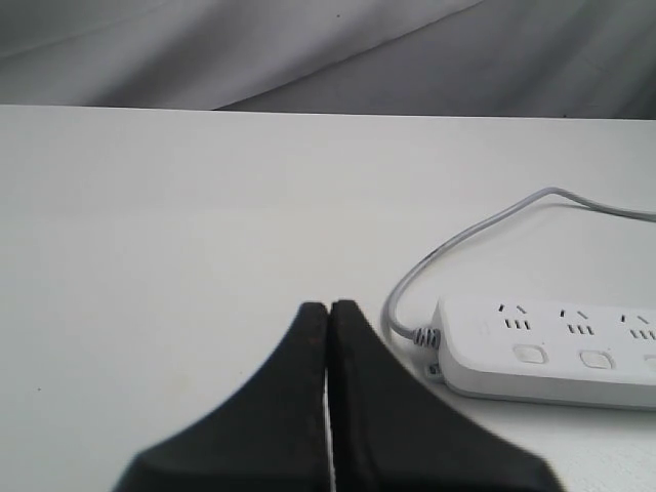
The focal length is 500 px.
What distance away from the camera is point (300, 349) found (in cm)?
9.1

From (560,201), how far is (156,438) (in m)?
0.441

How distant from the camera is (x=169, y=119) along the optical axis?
620 mm

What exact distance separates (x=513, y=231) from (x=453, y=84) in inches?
23.35

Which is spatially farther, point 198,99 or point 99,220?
point 198,99

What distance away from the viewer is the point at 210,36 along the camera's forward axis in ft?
2.694

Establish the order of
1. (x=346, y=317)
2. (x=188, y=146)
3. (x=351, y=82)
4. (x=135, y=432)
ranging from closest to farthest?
(x=346, y=317), (x=135, y=432), (x=188, y=146), (x=351, y=82)

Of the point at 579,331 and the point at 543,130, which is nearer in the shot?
the point at 579,331

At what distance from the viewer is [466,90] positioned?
39.70 inches

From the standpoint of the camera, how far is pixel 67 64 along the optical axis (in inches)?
31.68

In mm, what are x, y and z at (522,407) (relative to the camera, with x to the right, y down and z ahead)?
(119, 112, 309)

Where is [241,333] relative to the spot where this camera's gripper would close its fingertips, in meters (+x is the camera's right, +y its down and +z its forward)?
(-0.060, 0.044, 0.227)

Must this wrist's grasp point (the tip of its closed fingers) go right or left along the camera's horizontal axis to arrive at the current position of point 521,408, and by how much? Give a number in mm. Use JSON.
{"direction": "right", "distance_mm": 117}

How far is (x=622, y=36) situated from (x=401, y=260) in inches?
34.21

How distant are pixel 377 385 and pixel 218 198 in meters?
0.424

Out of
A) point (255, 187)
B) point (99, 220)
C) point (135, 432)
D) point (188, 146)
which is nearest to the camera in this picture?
point (135, 432)

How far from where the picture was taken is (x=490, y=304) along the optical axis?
34.0 centimetres

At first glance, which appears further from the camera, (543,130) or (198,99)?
(198,99)

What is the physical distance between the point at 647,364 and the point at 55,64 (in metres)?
0.861

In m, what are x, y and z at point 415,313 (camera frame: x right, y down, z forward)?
(0.067, 0.067, 0.375)

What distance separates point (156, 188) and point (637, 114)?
41.72 inches

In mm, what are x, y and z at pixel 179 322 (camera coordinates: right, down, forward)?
(-101, 69, 351)

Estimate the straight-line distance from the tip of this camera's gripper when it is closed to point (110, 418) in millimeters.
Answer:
223

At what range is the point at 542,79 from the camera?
1029 millimetres

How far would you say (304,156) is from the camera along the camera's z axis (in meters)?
0.570

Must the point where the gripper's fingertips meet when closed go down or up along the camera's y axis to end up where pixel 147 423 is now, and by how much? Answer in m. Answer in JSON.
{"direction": "down", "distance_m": 0.081}

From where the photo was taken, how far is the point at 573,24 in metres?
0.971
